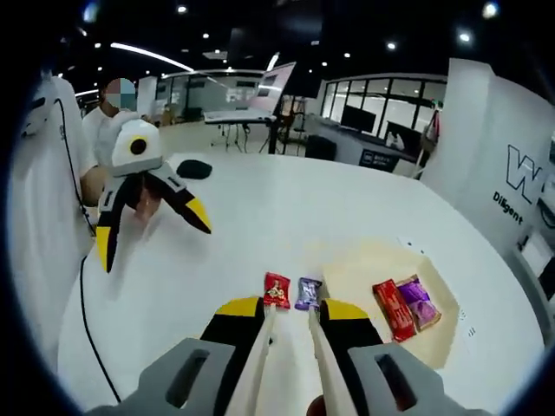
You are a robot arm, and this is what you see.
1. Tell me: the spot at pixel (342, 247) or the spot at pixel (188, 82), which is nearer the camera? Tell me briefly.
The spot at pixel (342, 247), by the look of it.
2. Tell me: the spot at pixel (392, 197) or the spot at pixel (164, 106), which is nearer the camera? Tell me briefly.
The spot at pixel (392, 197), by the look of it.
3. Tell me: the spot at pixel (196, 310) or the spot at pixel (271, 115), which is nearer the camera? Tell me briefly.
The spot at pixel (196, 310), by the look of it.
4. Depth reading at the spot at pixel (442, 243)? Tell me briefly.
Maybe 341 millimeters.
5. Between the spot at pixel (392, 197) and the spot at pixel (196, 310), what's the distance? Tell me briefly.
About 574 millimeters, straight-line.
6. Next, the distance between the spot at pixel (271, 115) and the spot at pixel (164, 106). Tell me briefly.
It's about 5632 millimeters.
